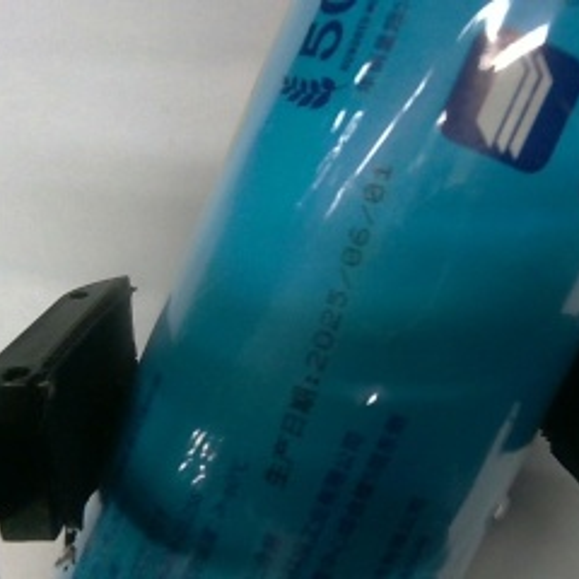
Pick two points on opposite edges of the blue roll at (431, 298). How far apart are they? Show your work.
Physical span ≈ 4.9 cm
Edges: (219, 191), (568, 367)
Apparent span = √((568 - 219)² + (367 - 191)²) = 391 px
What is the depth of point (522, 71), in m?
0.053
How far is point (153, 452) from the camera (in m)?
0.068
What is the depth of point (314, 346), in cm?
5.8
